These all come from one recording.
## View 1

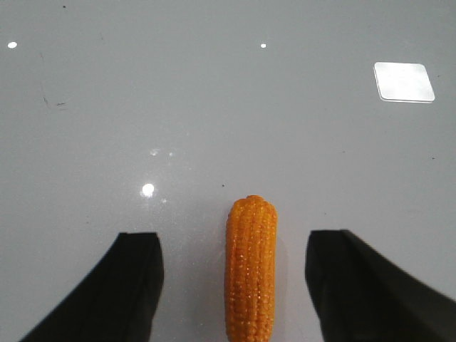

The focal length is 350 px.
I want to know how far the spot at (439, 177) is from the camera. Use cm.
37.9

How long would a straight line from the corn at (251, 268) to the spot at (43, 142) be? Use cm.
28.3

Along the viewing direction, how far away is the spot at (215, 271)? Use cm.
32.3

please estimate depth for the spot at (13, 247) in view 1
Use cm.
33.6

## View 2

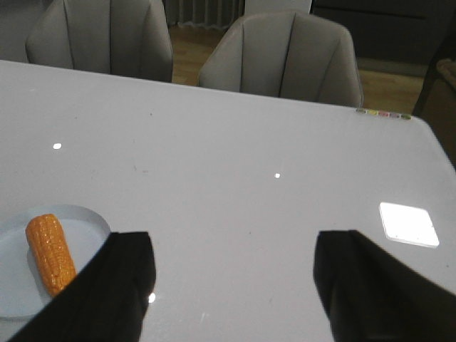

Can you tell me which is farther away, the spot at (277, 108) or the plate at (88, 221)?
spot at (277, 108)

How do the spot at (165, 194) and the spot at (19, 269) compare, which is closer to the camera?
spot at (19, 269)

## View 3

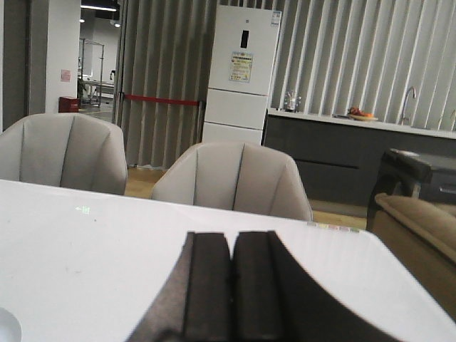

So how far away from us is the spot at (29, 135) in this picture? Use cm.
123.4

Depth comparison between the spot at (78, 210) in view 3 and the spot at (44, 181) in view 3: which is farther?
spot at (44, 181) in view 3

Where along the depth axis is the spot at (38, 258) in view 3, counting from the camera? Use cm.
59.8

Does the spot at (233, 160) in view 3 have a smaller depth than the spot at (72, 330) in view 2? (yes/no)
no

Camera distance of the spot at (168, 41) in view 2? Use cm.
115.7

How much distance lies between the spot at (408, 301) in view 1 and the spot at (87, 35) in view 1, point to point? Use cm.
55.3

